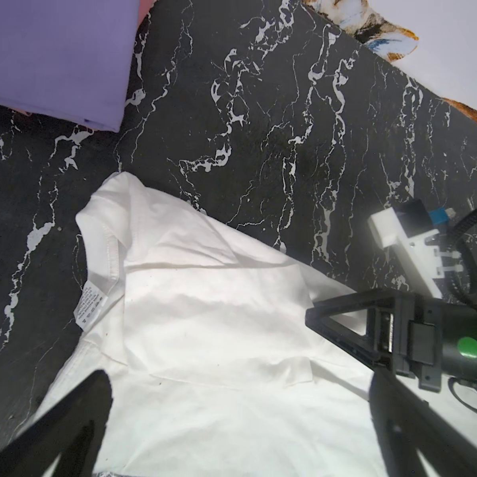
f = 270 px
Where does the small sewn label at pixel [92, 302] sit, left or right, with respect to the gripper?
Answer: left
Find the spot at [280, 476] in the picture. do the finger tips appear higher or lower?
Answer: The finger tips are higher in the picture.
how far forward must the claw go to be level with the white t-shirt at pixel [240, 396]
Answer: Roughly 10.9 cm ahead of the tips.
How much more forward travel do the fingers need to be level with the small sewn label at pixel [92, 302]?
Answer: Around 11.6 cm to go.
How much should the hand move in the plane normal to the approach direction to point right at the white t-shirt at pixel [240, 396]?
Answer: In the gripper's own frame, pointing the fingers straight at the white t-shirt at pixel [240, 396] calls for a shift of 0.1 cm to the left and 17.2 cm down.
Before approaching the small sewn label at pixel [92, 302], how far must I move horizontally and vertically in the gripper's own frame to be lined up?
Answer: The gripper should go 12.7 cm to the left and 6.4 cm down.
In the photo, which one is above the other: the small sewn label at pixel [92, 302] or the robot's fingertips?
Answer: The small sewn label at pixel [92, 302] appears above the robot's fingertips in the photo.
